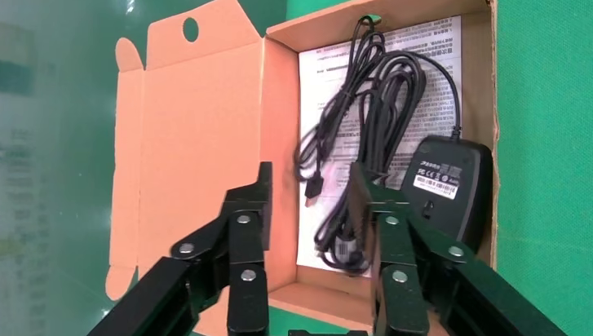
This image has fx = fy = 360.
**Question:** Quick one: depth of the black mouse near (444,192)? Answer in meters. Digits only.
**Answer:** 0.221

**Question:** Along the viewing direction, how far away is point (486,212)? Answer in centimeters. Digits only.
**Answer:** 22.4

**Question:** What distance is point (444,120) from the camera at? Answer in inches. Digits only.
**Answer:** 9.8

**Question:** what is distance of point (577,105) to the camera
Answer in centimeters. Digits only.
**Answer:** 21.0

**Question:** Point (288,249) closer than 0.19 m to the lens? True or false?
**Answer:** False.

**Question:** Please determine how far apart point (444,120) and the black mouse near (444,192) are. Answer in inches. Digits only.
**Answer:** 2.2

